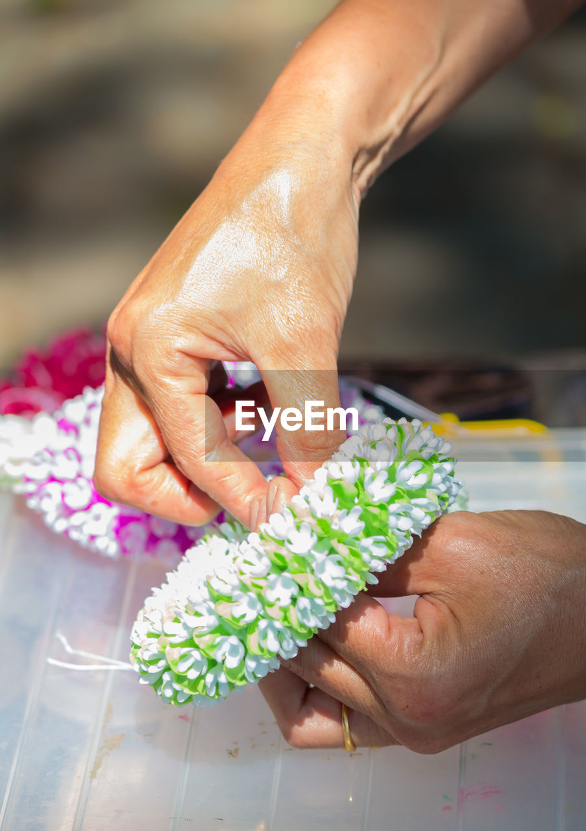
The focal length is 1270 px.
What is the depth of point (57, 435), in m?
0.495
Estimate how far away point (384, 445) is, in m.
0.378
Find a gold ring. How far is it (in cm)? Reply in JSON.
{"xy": [346, 730], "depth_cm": 41.2}
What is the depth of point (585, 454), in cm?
53.4
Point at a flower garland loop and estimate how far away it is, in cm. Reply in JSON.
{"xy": [290, 566], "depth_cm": 36.2}
